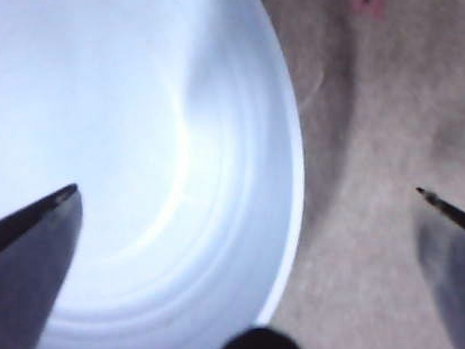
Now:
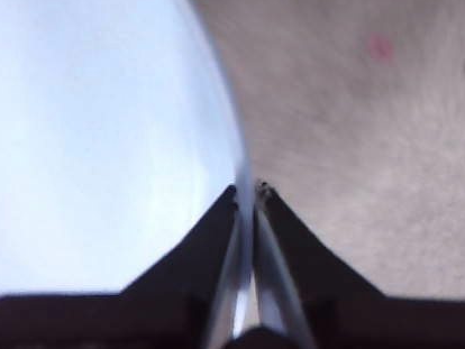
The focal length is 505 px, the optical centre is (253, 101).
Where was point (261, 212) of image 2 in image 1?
on the gripper
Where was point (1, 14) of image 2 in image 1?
out of view
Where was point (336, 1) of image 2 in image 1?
out of view
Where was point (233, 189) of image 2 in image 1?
on the gripper
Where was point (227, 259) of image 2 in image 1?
on the gripper
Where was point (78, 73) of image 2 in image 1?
out of view
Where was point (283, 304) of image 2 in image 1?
on the gripper
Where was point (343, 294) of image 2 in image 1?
on the gripper
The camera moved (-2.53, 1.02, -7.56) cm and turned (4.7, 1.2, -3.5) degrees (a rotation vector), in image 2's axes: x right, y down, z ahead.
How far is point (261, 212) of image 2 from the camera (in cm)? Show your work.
Match in image 1: it moves with the camera, so can't triangulate
Depth by eye ≈ 11.2 cm
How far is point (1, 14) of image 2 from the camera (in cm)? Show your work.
Match in image 1: out of view, so can't triangulate
Depth by eye ≈ 17.3 cm
